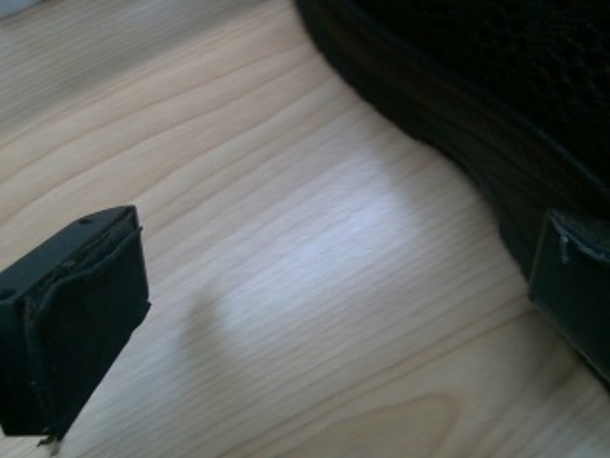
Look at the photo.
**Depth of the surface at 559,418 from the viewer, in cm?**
Approximately 10.1 cm.

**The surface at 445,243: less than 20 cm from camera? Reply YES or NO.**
YES

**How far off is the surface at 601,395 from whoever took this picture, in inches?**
Somewhere near 4.1 in.

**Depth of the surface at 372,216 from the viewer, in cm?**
Looks like 12.5 cm.

